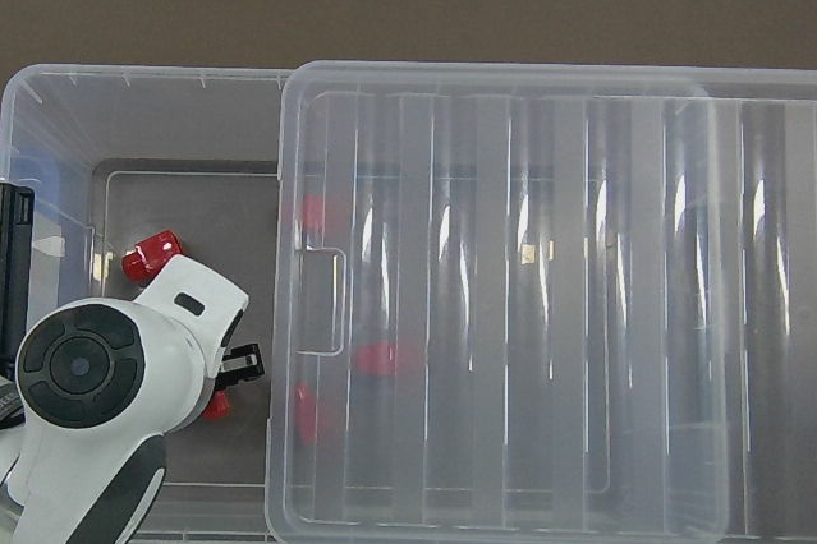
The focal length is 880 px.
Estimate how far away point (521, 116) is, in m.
0.698
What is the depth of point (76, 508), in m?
0.503
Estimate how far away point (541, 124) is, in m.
0.701
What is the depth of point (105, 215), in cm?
87.1
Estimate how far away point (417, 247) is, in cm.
69.1
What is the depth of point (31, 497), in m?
0.499
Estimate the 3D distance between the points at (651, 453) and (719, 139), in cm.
25.7
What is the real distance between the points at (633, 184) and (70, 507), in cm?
48.5
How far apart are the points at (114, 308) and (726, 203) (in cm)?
48.4
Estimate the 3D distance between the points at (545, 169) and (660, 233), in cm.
10.4
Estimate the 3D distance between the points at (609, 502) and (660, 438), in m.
0.064
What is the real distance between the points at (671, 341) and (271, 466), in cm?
32.3
